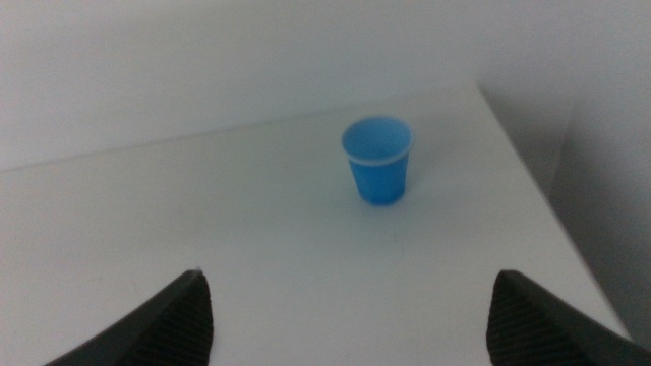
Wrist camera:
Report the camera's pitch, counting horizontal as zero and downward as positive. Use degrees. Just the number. 44
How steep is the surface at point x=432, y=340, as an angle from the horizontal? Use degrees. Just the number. 0
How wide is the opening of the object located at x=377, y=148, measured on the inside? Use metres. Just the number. 0.061
